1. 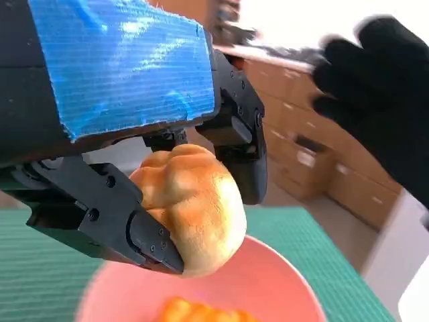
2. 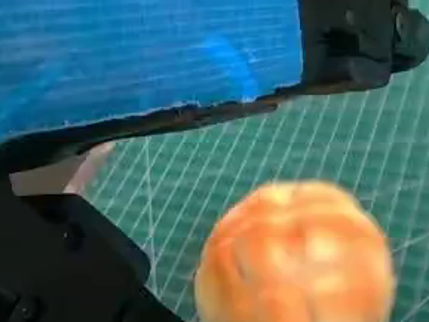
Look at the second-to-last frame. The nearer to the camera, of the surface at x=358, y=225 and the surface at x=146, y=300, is the surface at x=146, y=300.
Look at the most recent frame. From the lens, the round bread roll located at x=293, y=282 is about 0.19 metres away.
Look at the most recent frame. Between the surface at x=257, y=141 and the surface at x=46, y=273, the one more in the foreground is the surface at x=46, y=273.
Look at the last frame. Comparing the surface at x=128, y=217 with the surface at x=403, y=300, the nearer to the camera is the surface at x=403, y=300.
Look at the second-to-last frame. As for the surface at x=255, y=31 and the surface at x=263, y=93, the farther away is the surface at x=255, y=31.
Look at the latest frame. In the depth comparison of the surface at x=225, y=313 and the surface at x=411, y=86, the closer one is the surface at x=225, y=313.
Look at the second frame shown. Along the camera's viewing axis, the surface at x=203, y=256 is 0.22 metres out.
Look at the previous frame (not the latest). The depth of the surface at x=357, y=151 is 1.71 metres.
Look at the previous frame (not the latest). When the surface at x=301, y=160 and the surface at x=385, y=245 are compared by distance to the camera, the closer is the surface at x=385, y=245.
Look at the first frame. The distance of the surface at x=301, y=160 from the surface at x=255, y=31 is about 1.67 metres.
